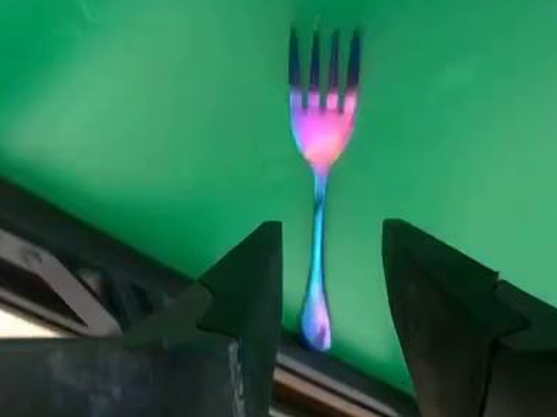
1. wrist view, fingers at the slim blue handle, up or down?
down
2. What distance is the slim blue handle from the camera at?
28.1 cm
3. How far ahead, along the approach direction, is the fork from the gripper fingers?
9.4 cm
4. In the wrist image, what vertical offset does the fork have from the end effector's pointing axis?
1.0 cm up
